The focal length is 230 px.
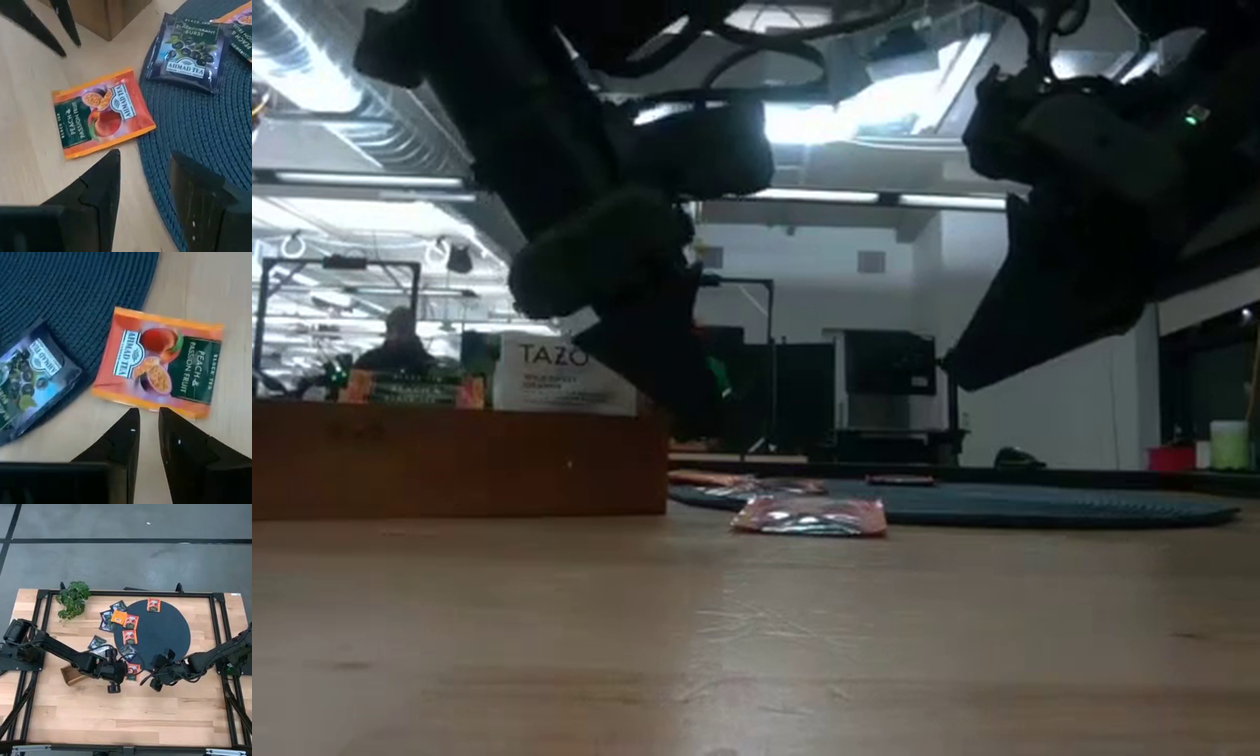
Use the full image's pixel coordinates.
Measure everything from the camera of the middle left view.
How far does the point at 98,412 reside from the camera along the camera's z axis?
0.513 feet

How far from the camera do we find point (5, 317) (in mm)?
193

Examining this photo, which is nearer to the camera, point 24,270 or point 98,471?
point 98,471

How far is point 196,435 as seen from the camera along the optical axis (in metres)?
0.076

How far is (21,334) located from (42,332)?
2.0 centimetres

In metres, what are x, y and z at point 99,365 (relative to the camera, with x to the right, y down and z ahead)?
(-0.019, -0.009, 0.165)

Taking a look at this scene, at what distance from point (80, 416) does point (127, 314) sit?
0.080 m

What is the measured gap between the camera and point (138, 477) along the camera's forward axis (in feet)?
0.460

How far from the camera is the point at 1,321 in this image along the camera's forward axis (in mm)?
194

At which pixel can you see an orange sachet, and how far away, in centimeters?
[161, 362], 15.0 centimeters

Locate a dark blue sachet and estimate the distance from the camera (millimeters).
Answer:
[23, 377], 167 millimeters

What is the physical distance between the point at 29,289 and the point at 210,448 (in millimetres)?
195

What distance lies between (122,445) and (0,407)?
13.1 centimetres

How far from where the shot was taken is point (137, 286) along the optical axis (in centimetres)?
17.4

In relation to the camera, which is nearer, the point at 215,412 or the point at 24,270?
the point at 215,412

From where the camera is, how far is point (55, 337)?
6.99 inches

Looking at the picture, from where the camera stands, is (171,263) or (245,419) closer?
(245,419)

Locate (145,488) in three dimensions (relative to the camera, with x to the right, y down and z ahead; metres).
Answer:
(0.012, 0.068, 0.138)

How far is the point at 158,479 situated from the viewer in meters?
0.137
